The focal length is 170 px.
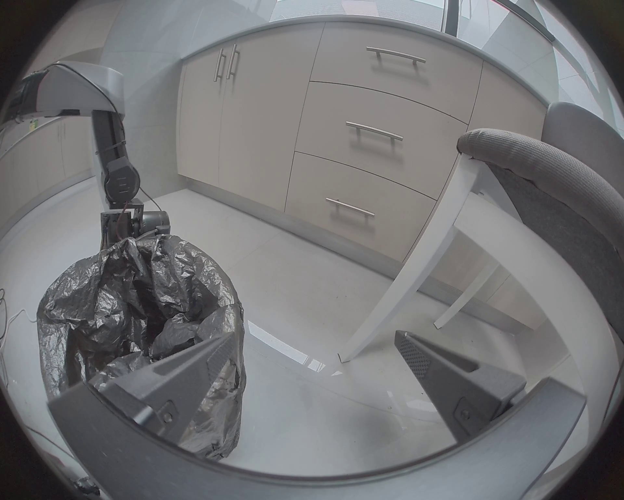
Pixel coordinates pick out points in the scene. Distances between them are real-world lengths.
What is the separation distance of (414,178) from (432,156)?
3.06 inches

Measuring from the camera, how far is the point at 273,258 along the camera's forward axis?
57.4 cm

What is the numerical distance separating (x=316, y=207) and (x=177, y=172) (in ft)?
3.014

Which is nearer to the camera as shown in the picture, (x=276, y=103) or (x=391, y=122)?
(x=391, y=122)

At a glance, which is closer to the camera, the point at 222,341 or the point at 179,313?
the point at 222,341

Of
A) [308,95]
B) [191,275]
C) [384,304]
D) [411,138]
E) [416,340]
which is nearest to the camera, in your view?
[416,340]

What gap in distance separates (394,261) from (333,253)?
241 millimetres

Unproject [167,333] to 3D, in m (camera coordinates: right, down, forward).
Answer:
(-0.146, 0.084, 0.126)

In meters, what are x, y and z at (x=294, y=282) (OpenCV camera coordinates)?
(-0.054, 0.100, 0.507)

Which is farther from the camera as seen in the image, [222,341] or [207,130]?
[207,130]

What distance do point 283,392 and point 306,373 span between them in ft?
0.203

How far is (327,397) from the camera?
10.57 inches

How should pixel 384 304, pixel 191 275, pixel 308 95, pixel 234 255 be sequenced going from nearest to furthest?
pixel 191 275 → pixel 384 304 → pixel 308 95 → pixel 234 255

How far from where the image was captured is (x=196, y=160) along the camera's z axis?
0.687m

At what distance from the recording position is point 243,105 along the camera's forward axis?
18.41 inches

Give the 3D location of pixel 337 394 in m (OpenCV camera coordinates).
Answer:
(0.051, 0.295, 0.276)

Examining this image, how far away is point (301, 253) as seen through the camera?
0.632 m

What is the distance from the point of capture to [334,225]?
565 millimetres

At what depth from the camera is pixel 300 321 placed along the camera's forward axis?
0.405 metres

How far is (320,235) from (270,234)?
20.7cm

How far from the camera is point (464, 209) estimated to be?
127mm

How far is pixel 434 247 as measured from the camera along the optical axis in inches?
6.43

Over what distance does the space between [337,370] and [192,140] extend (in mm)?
1084
